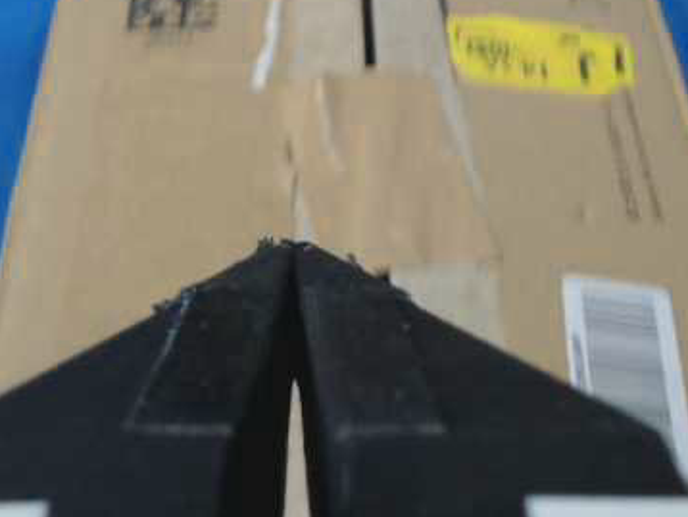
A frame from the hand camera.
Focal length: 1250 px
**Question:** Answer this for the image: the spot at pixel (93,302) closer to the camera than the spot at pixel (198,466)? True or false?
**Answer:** false

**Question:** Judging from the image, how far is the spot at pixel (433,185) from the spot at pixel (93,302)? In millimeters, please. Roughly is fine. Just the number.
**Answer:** 102

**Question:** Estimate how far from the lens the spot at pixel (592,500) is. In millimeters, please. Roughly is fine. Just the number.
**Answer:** 87

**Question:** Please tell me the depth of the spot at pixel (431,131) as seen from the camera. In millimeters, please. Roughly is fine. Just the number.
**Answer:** 375

